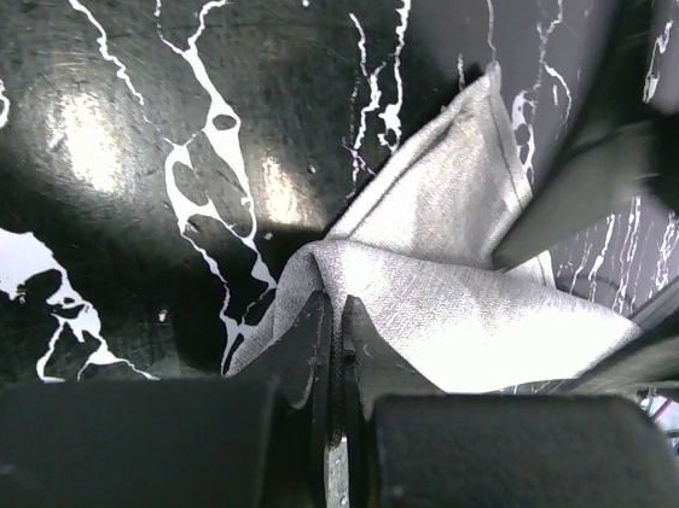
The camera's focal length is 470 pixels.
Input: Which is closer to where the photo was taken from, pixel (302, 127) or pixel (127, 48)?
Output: Pixel (127, 48), I think.
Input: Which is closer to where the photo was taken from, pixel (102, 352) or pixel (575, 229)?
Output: Pixel (102, 352), I think.
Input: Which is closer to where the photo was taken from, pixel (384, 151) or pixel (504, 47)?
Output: Pixel (384, 151), I think.
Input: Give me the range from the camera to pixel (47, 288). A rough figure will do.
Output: About 114 mm from the camera.
